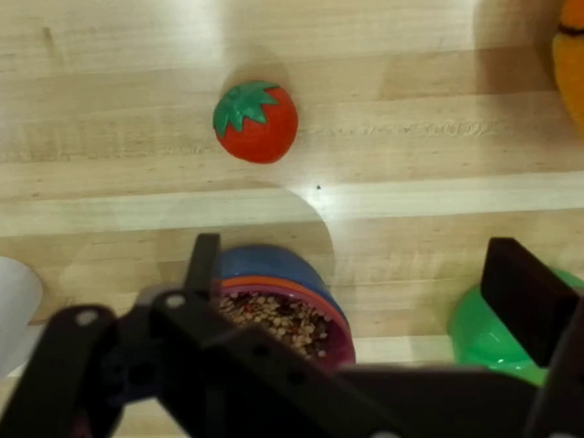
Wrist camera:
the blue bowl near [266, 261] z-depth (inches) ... 11.7
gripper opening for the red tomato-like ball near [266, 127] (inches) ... 1.7
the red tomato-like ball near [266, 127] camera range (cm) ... 23.7
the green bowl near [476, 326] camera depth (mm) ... 316
